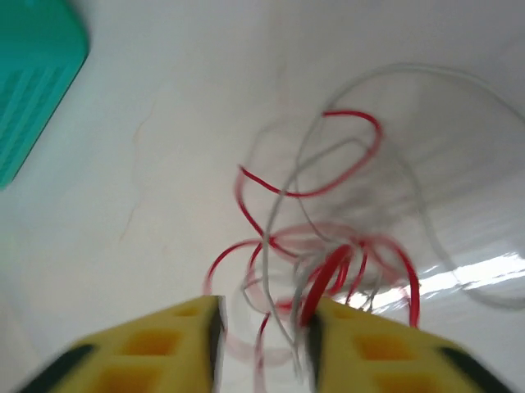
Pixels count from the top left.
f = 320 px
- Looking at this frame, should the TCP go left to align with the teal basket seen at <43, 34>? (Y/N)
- Y.
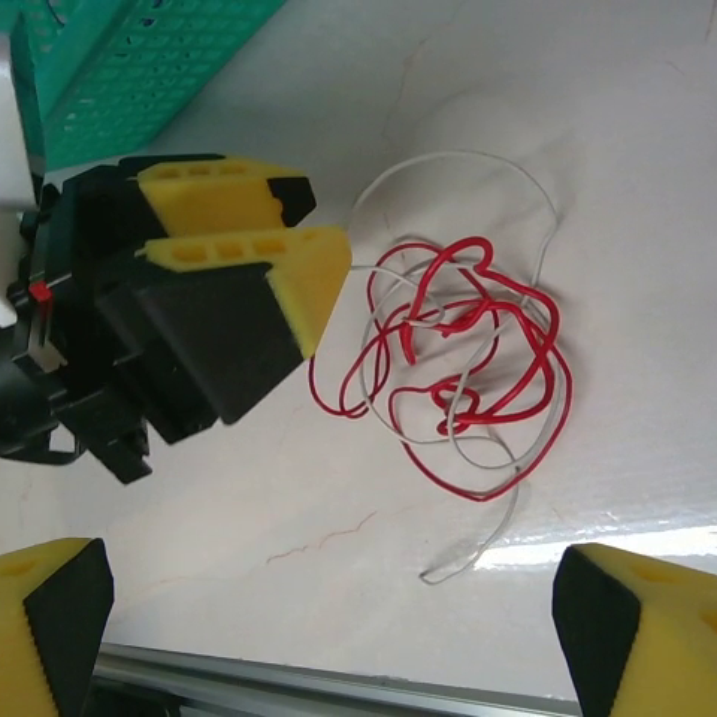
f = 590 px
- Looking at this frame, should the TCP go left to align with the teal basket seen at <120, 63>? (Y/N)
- Y.
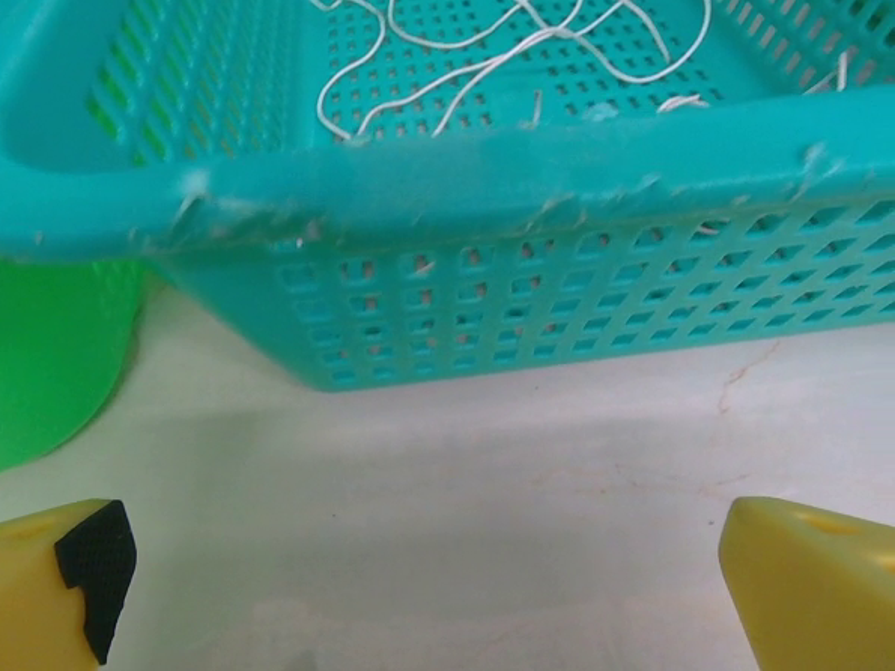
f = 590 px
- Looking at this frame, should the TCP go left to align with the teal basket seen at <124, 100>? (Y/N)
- Y.
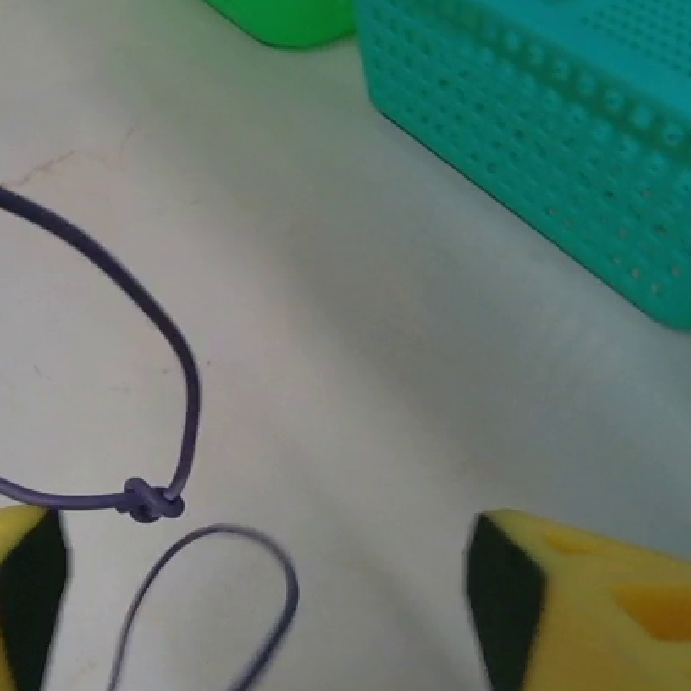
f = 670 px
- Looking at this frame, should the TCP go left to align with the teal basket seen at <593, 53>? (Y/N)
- N.
